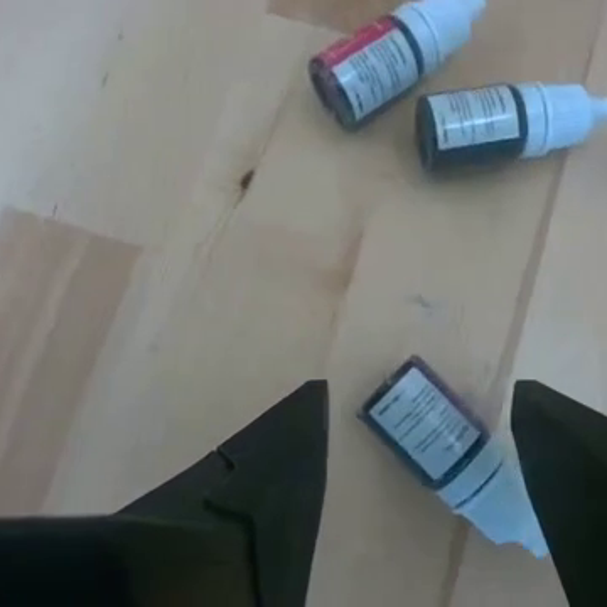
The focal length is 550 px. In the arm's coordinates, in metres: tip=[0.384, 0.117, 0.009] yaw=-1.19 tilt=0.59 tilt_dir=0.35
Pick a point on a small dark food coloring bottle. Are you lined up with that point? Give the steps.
Small dark food coloring bottle: pixel (499, 123)
Spot straight below the gripper: (415, 403)
Offset right in the image ≈ 0.020 m
Offset up in the image ≈ 0.062 m
Image right, in the arm's axes = (cos(yaw), sin(yaw)) = (cos(-1.19), sin(-1.19)) = (0.372, -0.928)
Image up, in the arm's axes = (-sin(yaw), cos(yaw)) = (0.928, 0.372)
Move = offset right × image right + offset up × image up = 0.020 × (0.372, -0.928) + 0.062 × (0.928, 0.372) = (0.065, 0.005) m
New position = tip + move = (0.384, 0.117) + (0.065, 0.005) = (0.449, 0.122) m
Distance to move = √(0.065² + 0.005²) = 0.065 m
Lined up (within 0.02 m)? 0.065 ≥ 0.02, so no
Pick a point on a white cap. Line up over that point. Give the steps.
White cap: pixel (567, 112)
Spot straight below the gripper: (415, 403)
Offset right in the image ≈ 0.037 m
Offset up in the image ≈ 0.067 m
Image right, in the arm's axes = (cos(yaw), sin(yaw)) = (cos(-1.19), sin(-1.19)) = (0.372, -0.928)
Image up, in the arm's axes = (-sin(yaw), cos(yaw)) = (0.928, 0.372)
Move = offset right × image right + offset up × image up = 0.037 × (0.372, -0.928) + 0.067 × (0.928, 0.372) = (0.076, -0.009) m
New position = tip + move = (0.384, 0.117) + (0.076, -0.009) = (0.460, 0.108) m
Distance to move = √(0.076² + (-0.009)²) = 0.077 m
Already lined up (within 0.02 m)? 0.077 ≥ 0.02, so no
